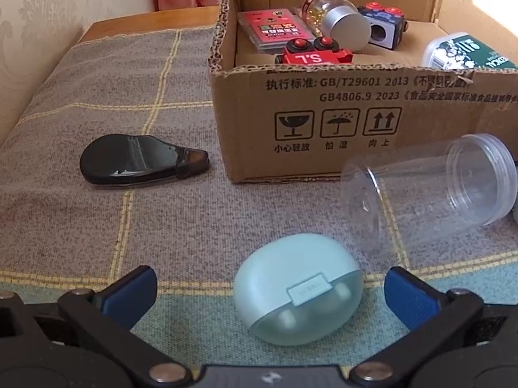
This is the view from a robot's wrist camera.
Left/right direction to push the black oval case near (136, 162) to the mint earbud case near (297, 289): right.
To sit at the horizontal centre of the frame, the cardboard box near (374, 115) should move left.
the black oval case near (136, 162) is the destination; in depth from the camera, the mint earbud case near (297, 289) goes farther
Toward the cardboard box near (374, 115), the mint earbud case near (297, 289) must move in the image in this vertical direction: up.
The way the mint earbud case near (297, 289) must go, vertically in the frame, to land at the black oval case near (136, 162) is up.
